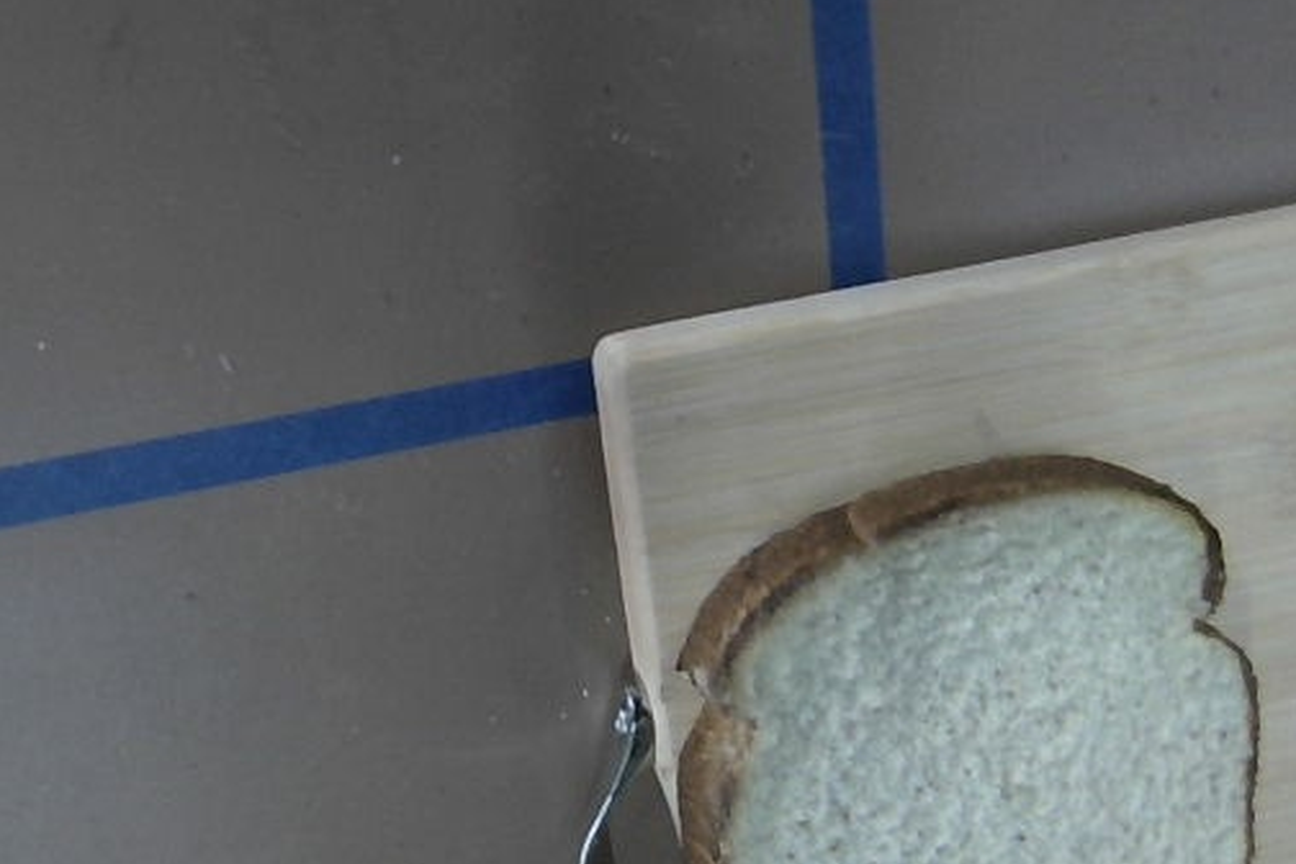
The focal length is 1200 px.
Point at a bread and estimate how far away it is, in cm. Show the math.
Position in the image: (981, 708)
Endpoints: (682, 827), (1257, 745)
Apparent span = √((1257 - 682)² + (827 - 745)²) = 581 px
Actual span ≈ 10.5 cm
Distance from the camera = focal length × actual span / apparent span = 1200 × 10.5 / 581 = 21.7 cm
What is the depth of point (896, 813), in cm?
21.0
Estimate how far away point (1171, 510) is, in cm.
19.8
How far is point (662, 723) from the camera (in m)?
0.213
